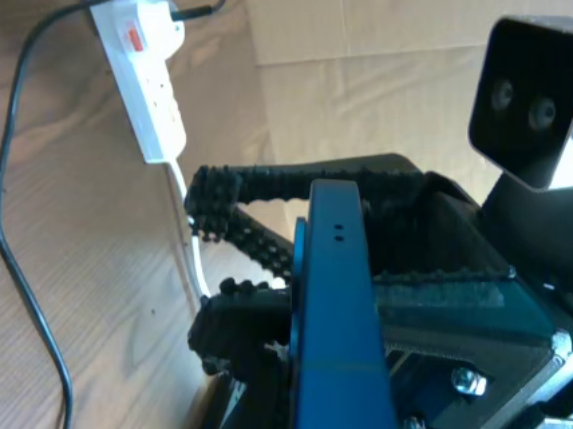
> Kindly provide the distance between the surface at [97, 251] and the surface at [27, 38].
16.8 cm
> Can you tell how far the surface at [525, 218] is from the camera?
13.6 cm
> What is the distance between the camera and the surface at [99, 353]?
37.6 cm
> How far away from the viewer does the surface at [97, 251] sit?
37.8 cm
